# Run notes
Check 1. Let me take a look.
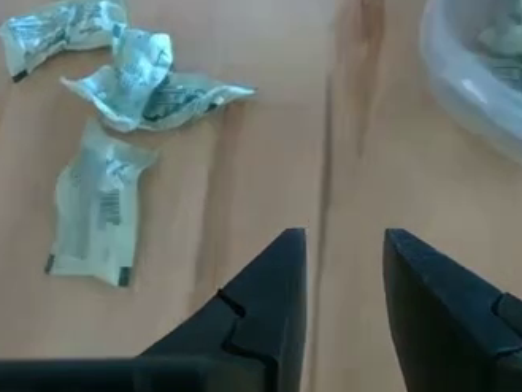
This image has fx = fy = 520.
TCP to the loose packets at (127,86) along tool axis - 3.8 inches
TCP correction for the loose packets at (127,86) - left: 3.1 inches, up: 0.6 inches
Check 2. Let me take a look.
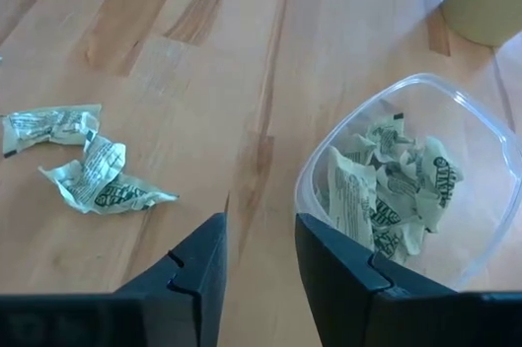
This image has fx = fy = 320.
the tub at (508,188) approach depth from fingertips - 5.0 inches
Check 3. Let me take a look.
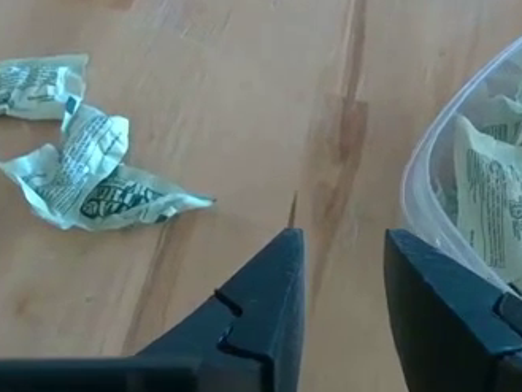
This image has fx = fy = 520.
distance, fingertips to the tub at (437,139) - 2.9 inches
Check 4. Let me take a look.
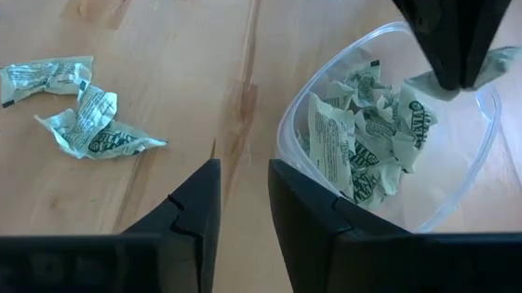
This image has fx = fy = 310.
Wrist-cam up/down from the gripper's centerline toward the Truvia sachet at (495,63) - up
